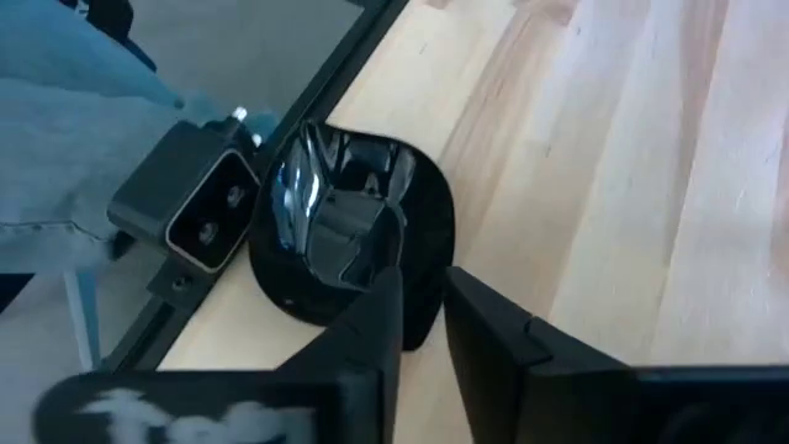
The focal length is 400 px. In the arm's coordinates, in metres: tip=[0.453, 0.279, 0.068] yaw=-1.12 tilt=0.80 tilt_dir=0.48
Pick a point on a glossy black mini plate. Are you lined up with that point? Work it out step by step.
Glossy black mini plate: pixel (351, 234)
Going straight down, the gripper lands at: (423, 324)
Offset right in the picture ≈ -0.029 m
Offset up in the picture ≈ 0.037 m
Picture right, in the arm's axes = (cos(yaw), sin(yaw)) = (cos(-1.12), sin(-1.12)) = (0.436, -0.900)
Picture up, in the arm's axes = (-sin(yaw), cos(yaw)) = (0.900, 0.436)
Move = offset right × picture right + offset up × picture up = -0.029 × (0.436, -0.900) + 0.037 × (0.900, 0.436) = (0.021, 0.042) m
New position = tip + move = (0.453, 0.279) + (0.021, 0.042) = (0.474, 0.321) m
Length of the move = √(0.021² + 0.042²) = 0.047 m
Lined up (within 0.02 m)? 0.047 ≥ 0.02, so no
